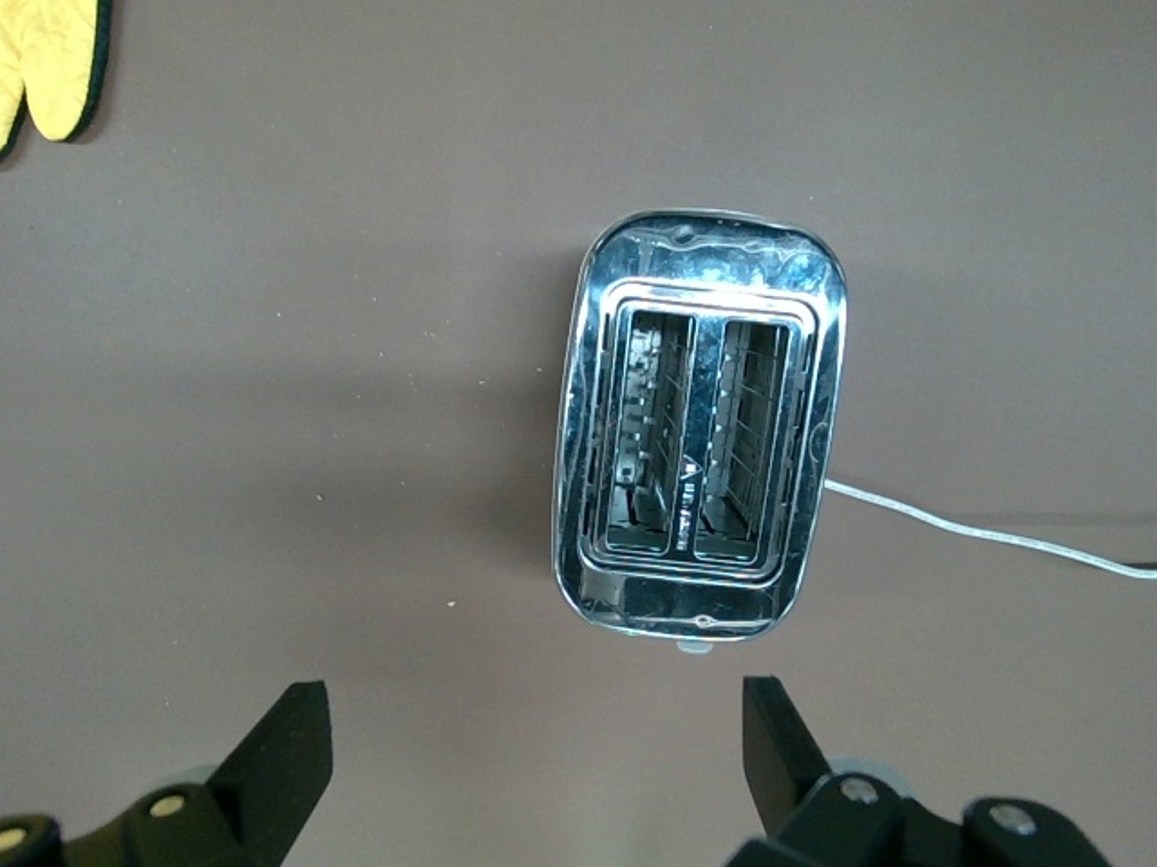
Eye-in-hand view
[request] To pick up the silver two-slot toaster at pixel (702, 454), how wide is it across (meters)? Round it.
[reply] Roughly 0.15 m.
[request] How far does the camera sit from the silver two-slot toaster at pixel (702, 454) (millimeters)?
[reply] The camera is 398 mm from the silver two-slot toaster at pixel (702, 454).
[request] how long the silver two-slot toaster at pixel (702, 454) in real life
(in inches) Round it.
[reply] It measures roughly 10 in.
